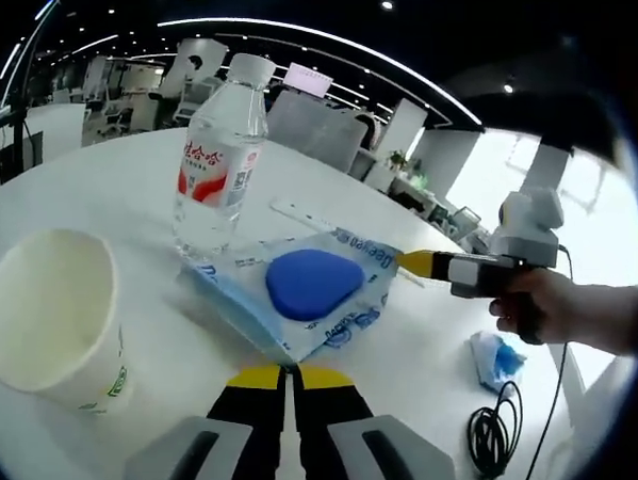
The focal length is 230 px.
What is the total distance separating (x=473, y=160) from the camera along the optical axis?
11.055 feet

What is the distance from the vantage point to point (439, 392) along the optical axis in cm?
16.6

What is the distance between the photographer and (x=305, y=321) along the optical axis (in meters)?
0.157

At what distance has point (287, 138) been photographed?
3.406 ft

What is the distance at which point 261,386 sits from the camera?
0.244 ft

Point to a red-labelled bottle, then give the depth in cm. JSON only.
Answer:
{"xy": [217, 158], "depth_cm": 15.4}

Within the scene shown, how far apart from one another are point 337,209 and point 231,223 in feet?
0.785

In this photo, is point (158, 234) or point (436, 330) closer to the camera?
point (158, 234)

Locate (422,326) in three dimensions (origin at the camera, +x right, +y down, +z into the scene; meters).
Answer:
(0.125, 0.100, 0.237)

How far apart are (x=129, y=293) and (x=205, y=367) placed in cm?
8.6

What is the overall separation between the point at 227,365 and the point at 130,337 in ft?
0.240

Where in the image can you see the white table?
(98, 201)

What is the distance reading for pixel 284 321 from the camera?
153 mm

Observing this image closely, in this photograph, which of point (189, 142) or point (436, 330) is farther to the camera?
point (436, 330)

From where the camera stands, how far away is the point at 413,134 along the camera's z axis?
4.477m

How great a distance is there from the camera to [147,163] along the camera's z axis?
293mm

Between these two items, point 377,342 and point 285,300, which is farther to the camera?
point 377,342

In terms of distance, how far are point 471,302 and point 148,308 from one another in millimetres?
474

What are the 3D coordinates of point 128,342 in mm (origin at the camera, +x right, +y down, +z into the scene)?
(-127, 67, 100)
